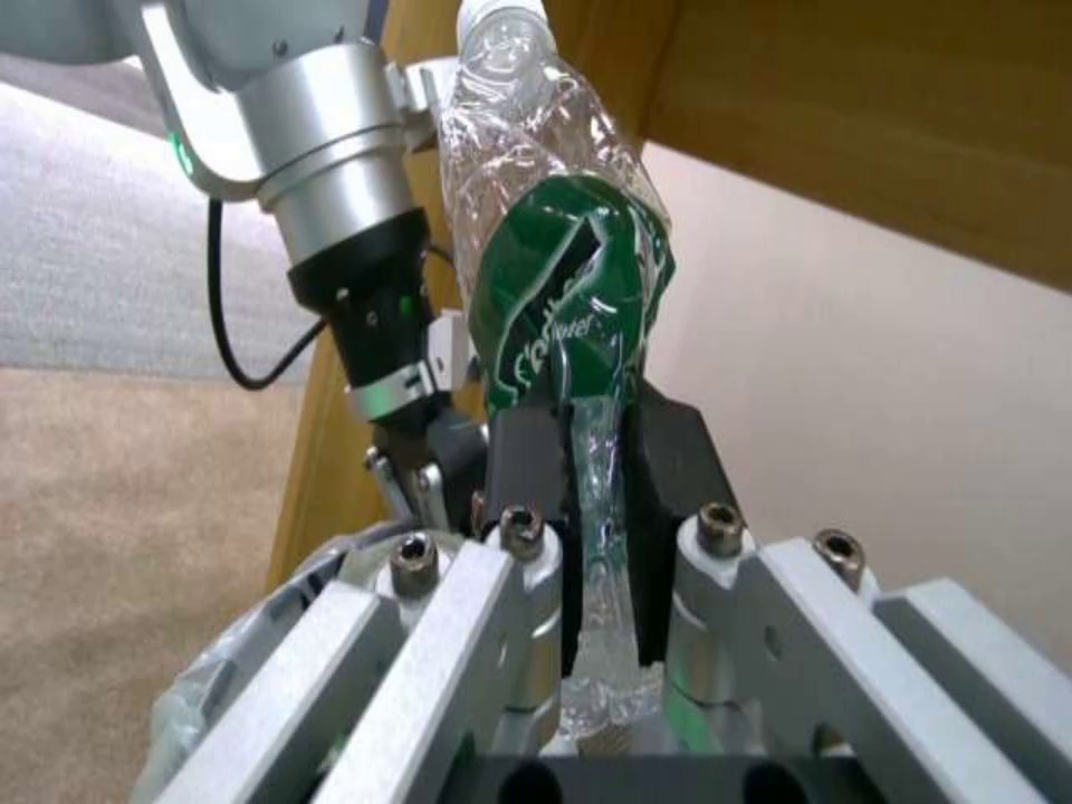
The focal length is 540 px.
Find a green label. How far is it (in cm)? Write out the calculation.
Position in the image: (578, 264)
Opposite edges: (479, 272), (648, 328)
Span in pixels = √((648 - 479)² + (328 - 272)²) = 178 px
Real span ≈ 3.8 cm
Depth = focal length · real span / span in pixels = 540 · 3.8 / 178 = 11.5 cm
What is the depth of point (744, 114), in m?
0.613
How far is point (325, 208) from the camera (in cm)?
20.4
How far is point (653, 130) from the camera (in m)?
0.679
